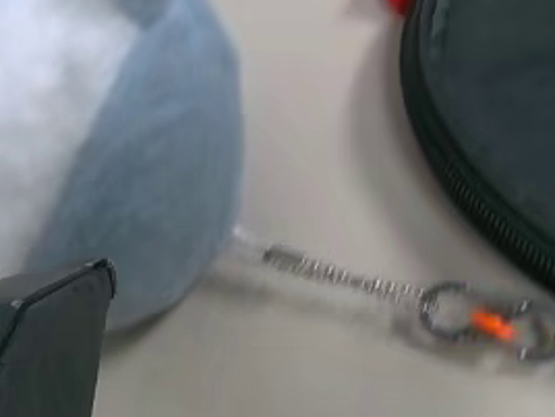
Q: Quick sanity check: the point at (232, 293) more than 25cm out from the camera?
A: no
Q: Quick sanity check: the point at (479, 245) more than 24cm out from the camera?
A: no
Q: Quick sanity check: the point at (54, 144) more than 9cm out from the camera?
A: yes
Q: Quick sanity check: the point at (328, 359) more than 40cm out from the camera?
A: no
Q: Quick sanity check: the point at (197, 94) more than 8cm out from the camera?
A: yes
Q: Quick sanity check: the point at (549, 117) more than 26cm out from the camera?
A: no
